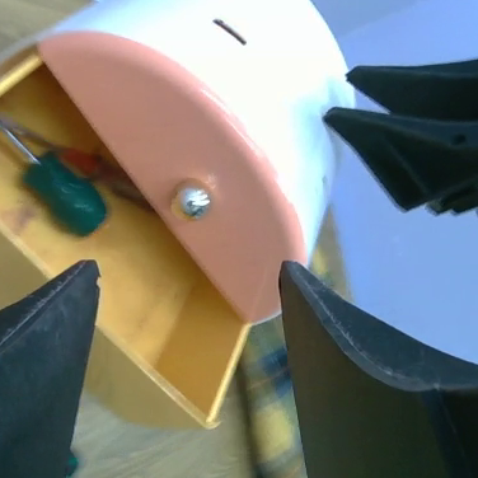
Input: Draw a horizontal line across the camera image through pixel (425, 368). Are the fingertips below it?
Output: no
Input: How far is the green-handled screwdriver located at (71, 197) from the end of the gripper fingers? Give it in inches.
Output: 7.3 inches
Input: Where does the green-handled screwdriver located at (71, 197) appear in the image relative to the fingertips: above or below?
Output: above
